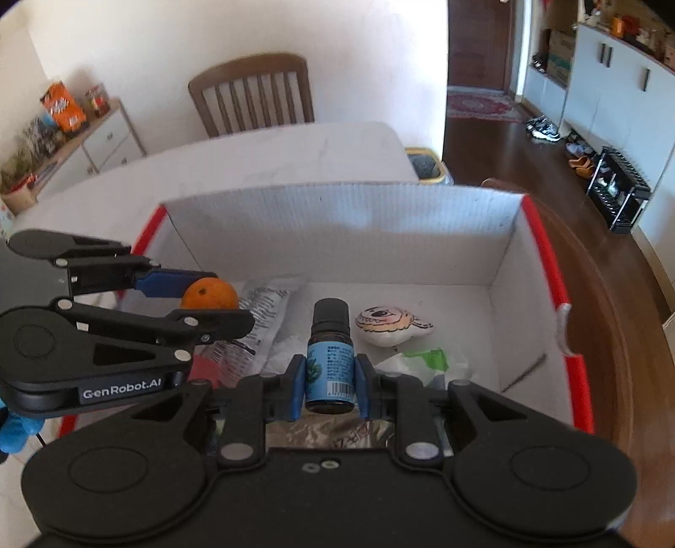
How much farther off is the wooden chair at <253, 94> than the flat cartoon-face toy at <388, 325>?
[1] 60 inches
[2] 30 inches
2
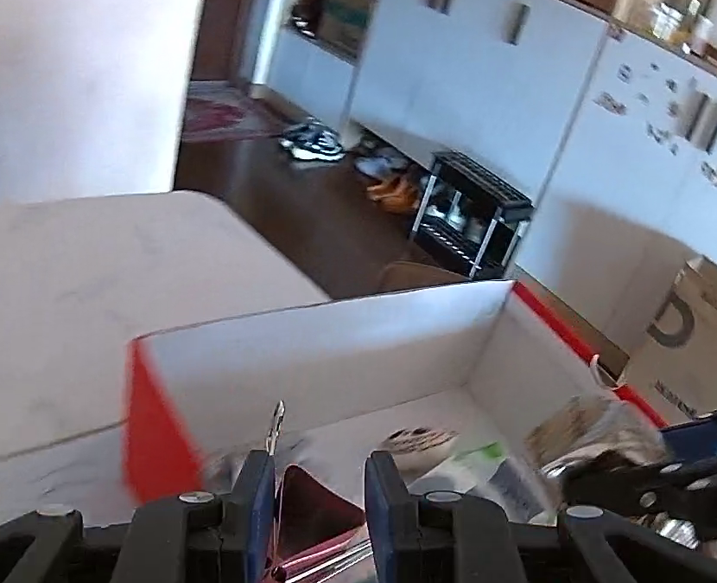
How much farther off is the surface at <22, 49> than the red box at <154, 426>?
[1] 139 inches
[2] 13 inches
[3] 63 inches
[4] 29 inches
4
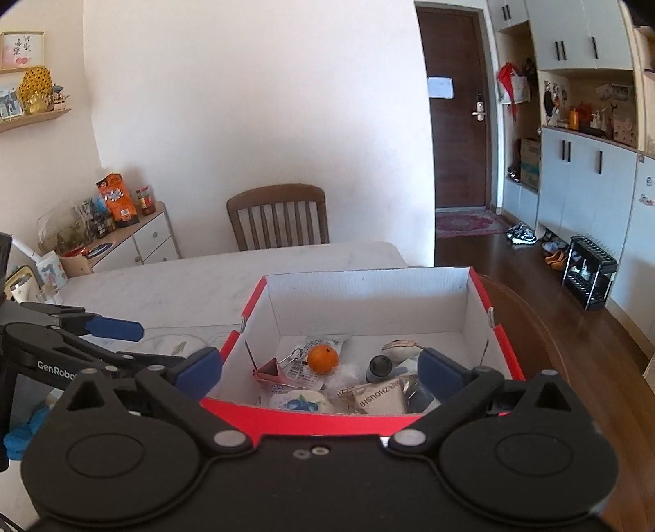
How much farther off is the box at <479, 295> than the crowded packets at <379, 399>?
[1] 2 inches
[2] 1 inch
1
